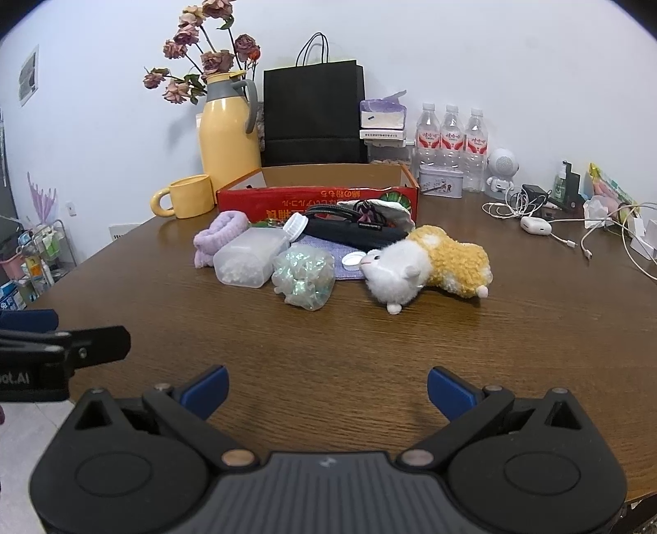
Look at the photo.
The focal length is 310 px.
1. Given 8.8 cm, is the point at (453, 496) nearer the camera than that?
yes
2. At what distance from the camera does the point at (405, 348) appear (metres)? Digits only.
0.248
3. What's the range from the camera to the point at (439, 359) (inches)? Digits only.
9.3
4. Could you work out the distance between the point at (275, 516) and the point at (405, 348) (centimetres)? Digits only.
22.1
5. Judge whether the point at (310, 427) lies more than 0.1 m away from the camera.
yes
